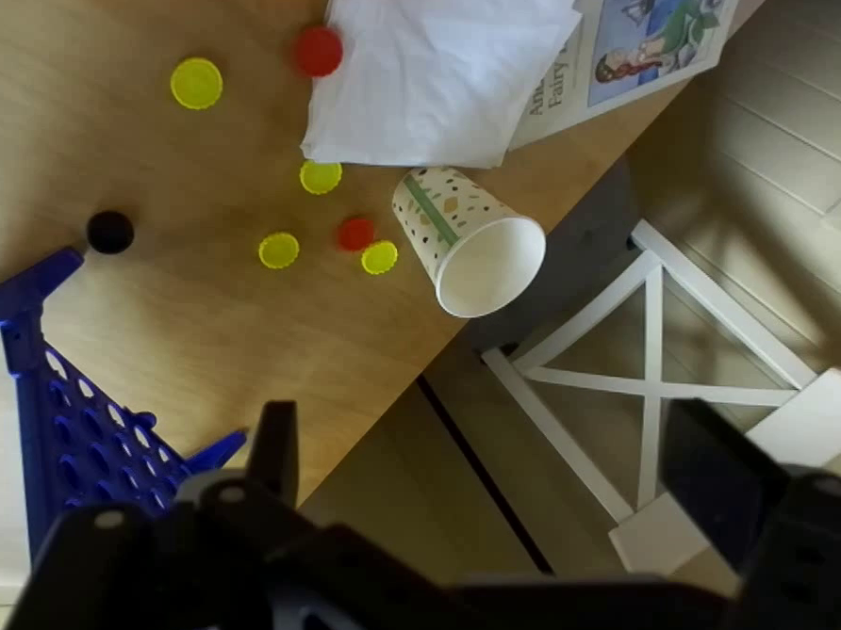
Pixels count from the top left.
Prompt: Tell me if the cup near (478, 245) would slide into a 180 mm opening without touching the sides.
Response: yes

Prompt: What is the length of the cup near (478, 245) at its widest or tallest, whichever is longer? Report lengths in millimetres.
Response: 123

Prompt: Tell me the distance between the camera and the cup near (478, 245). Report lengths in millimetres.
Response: 513

